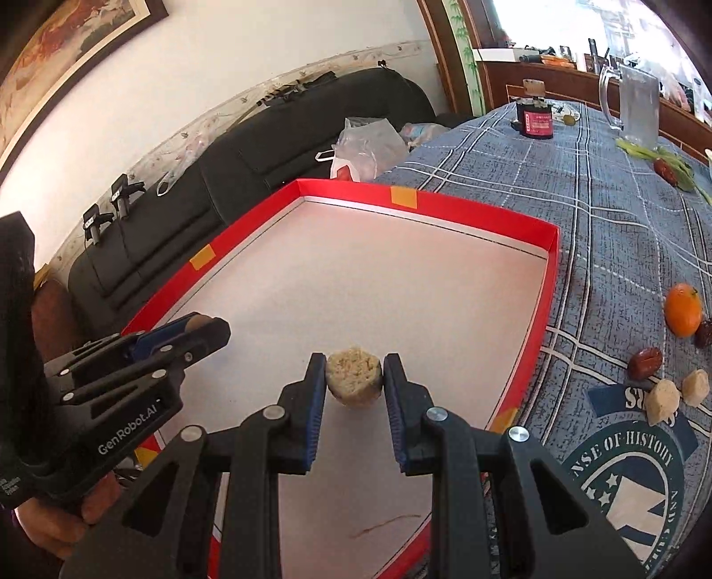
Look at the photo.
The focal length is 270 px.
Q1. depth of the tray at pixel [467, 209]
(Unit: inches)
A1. ~7.1 inches

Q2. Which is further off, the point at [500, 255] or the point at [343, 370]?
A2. The point at [500, 255]

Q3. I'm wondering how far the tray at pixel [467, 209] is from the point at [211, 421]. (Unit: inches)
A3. ~8.8 inches

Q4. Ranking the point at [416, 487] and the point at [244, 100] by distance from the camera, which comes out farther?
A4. The point at [244, 100]

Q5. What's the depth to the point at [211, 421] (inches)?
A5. ~5.5 inches

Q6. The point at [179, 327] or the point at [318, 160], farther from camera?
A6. The point at [318, 160]

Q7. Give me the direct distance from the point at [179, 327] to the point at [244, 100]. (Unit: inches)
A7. ~47.0 inches

